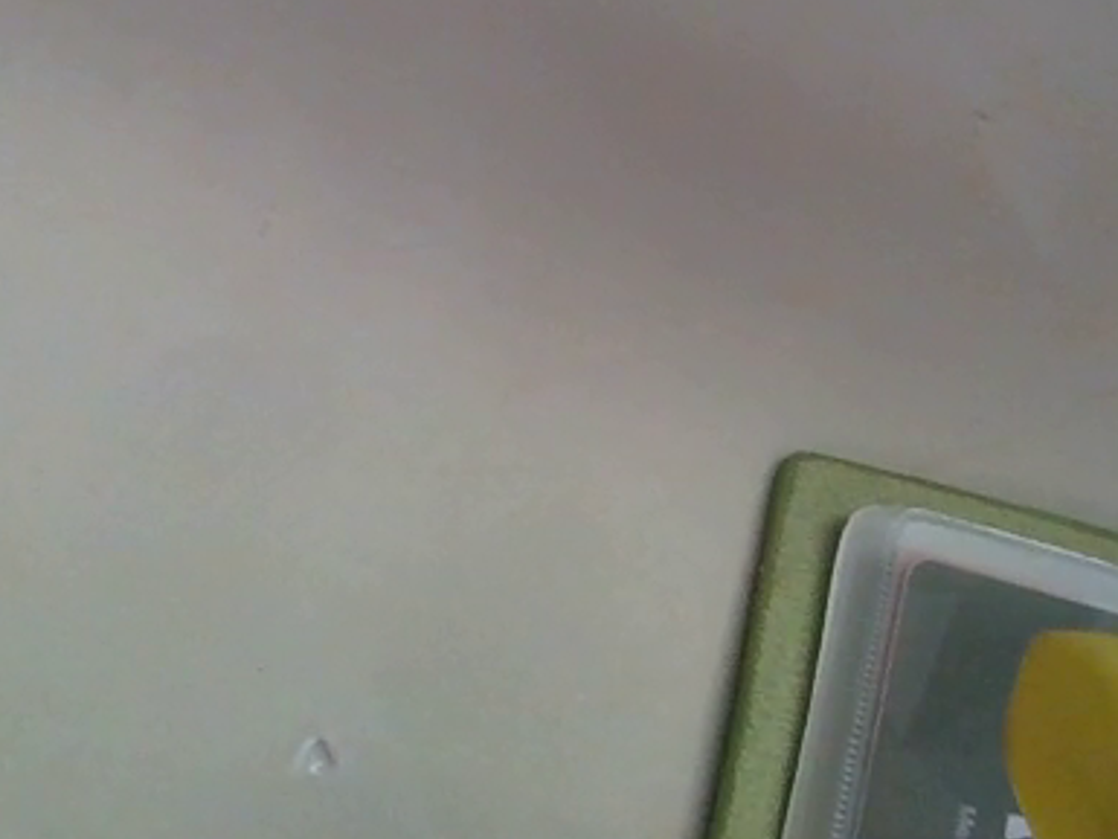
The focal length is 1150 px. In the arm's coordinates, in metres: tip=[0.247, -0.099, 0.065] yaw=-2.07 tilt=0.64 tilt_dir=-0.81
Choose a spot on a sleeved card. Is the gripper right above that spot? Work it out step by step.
Sleeved card: at (939, 738)
Going straight down, the gripper lands at: (342, 610)
Offset right in the picture ≈ 0.074 m
Offset up in the picture ≈ -0.017 m
Picture right, in the arm's axes = (cos(yaw), sin(yaw)) = (cos(-2.07), sin(-2.07)) = (-0.479, -0.878)
Picture up, in the arm's axes = (-sin(yaw), cos(yaw)) = (0.878, -0.479)
Move = offset right × picture right + offset up × picture up = 0.074 × (-0.479, -0.878) + (-0.017) × (0.878, -0.479) = (-0.050, -0.057) m
Target = tip + move = (0.247, -0.099) + (-0.050, -0.057) = (0.197, -0.156) m
Distance to move = √((-0.050)² + (-0.057)²) = 0.076 m
Lined up (within 0.02 m)? 0.076 ≥ 0.02, so no
